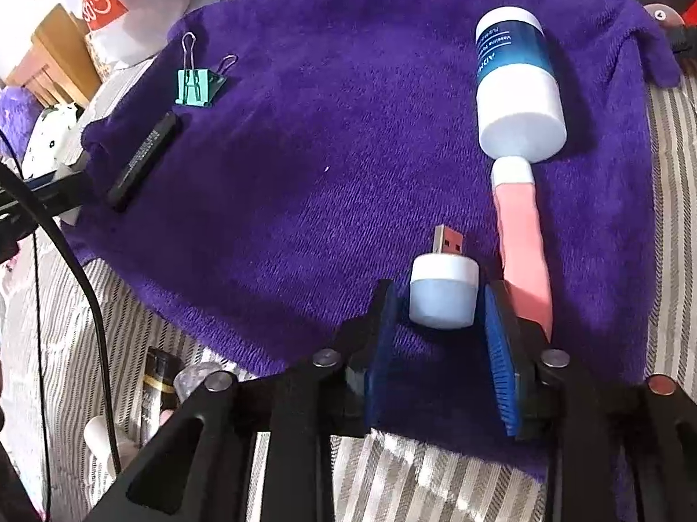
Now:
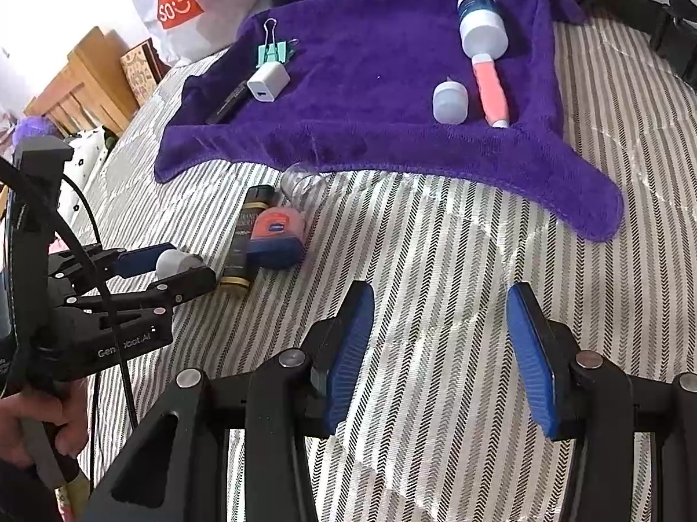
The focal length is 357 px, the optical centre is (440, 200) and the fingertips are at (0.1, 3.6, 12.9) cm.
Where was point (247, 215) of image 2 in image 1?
[150, 398]
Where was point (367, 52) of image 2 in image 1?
[321, 101]
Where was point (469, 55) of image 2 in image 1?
[489, 156]
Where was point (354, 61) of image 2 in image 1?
[300, 117]
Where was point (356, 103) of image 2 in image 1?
[291, 225]
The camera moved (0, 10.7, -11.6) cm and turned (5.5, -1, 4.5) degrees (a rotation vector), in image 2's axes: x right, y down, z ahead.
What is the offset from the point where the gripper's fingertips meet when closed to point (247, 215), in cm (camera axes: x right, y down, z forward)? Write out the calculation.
Match in image 1: (150, 398)
Lens distortion: too large to triangulate
Estimated depth ≈ 21.8 cm
Right of the camera ≈ -13.2 cm
Down from the camera ≈ 1.1 cm
Offset = (right, down, depth) − fingertips = (-13.2, 1.1, 21.8) − (0.1, 3.6, 12.9) = (-13.3, -2.5, 8.9) cm
Between the fingers? no
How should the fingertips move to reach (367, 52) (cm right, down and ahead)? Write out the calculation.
Match in image 1: (321, 101)
Lens distortion: too large to triangulate
Estimated depth ≈ 30.8 cm
Right of the camera ≈ -6.8 cm
Down from the camera ≈ -13.8 cm
Offset = (right, down, depth) − fingertips = (-6.8, -13.8, 30.8) − (0.1, 3.6, 12.9) = (-6.9, -17.4, 17.9) cm
Between the fingers? no
